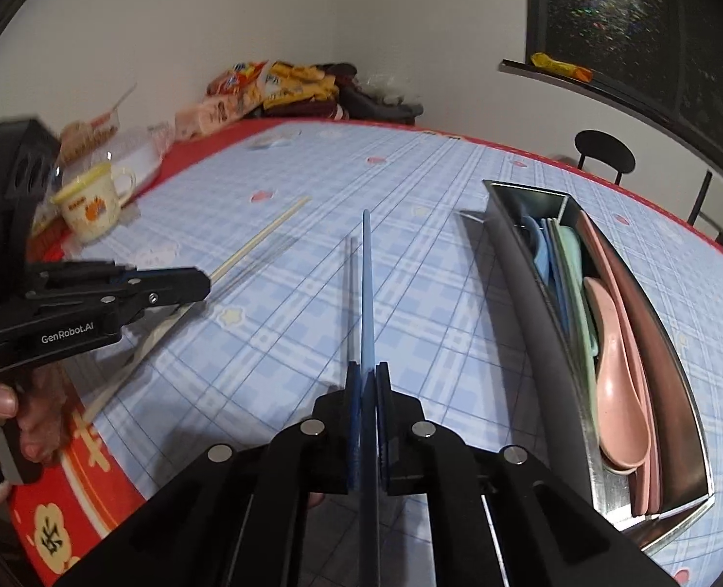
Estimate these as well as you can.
### How far is the long metal tray seen at (528, 310) from me, looking through this camera? Roughly is fine. Spell it out.
Six inches

### How far is the black chair seen at (603, 152) from me, looking through this camera? Roughly is fine. Spell it out.
Twenty-seven inches

### How far is the point at (249, 411) from me, looking through this camera? Roughly is fine. Spell it out.
Five inches

### How far is the point at (606, 247) from me, looking through this camera? Roughly is fine. Spell it out.
Seven inches

